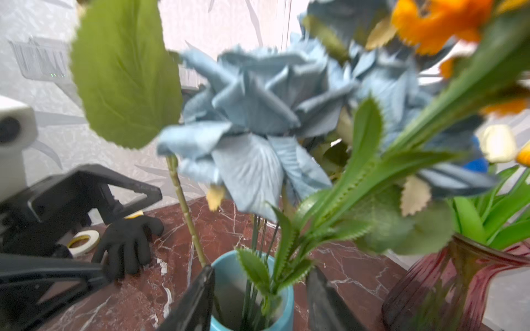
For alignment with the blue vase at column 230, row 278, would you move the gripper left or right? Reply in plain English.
My answer: left.
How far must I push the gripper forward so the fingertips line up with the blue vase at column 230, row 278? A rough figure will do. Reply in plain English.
About 48 mm along the axis.
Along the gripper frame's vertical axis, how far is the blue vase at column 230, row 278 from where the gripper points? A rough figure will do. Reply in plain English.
It's 76 mm down.
